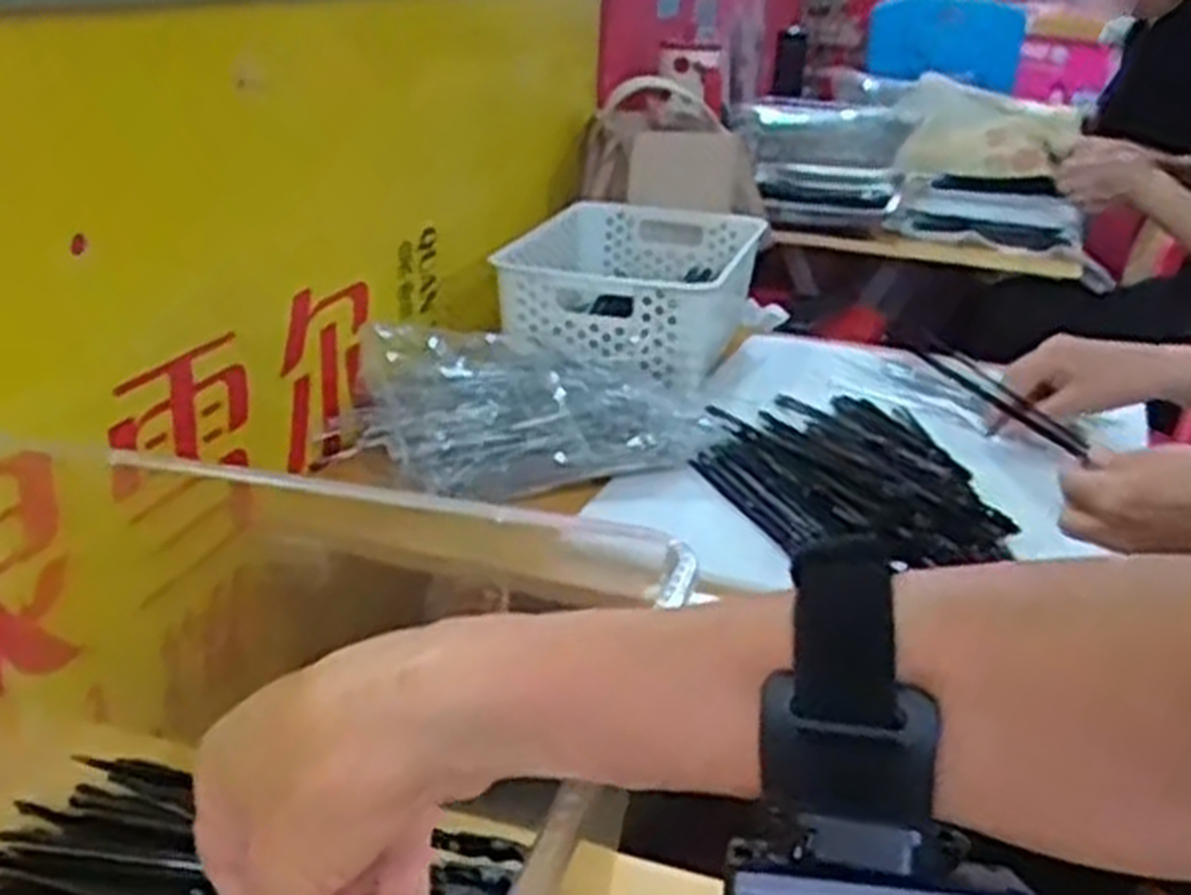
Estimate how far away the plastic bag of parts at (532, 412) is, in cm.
88.9
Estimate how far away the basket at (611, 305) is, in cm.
117.7
